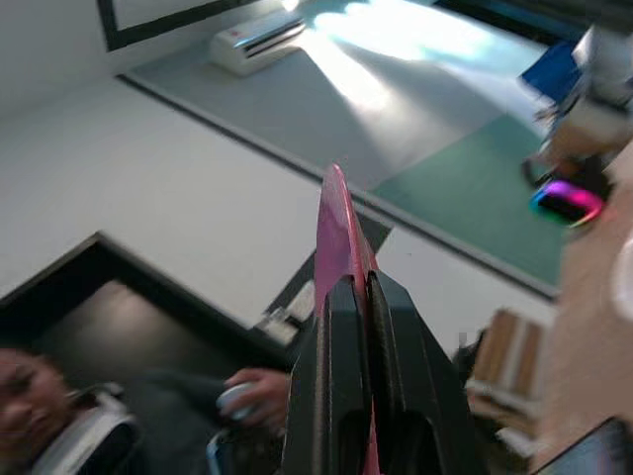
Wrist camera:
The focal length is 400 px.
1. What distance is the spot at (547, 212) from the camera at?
~0.583 meters
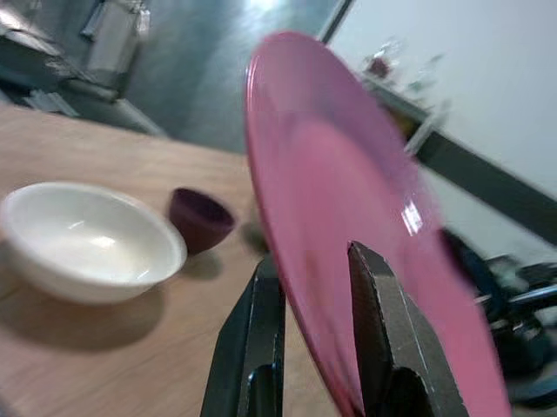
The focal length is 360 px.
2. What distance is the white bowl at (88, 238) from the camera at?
~0.359 meters
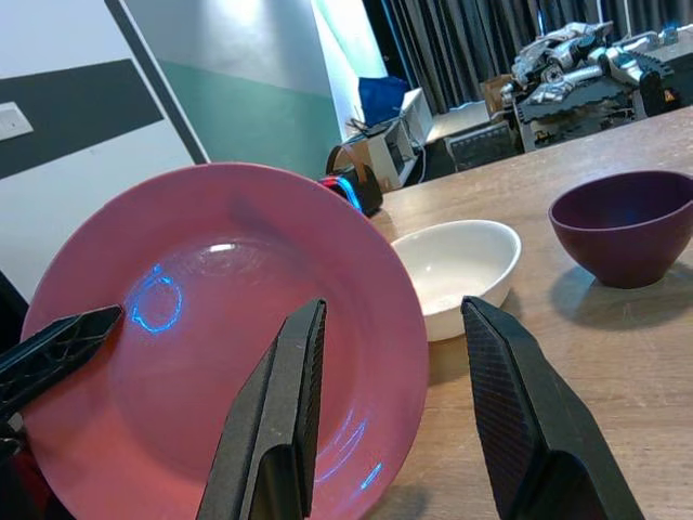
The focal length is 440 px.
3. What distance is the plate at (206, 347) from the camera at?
~0.207 meters
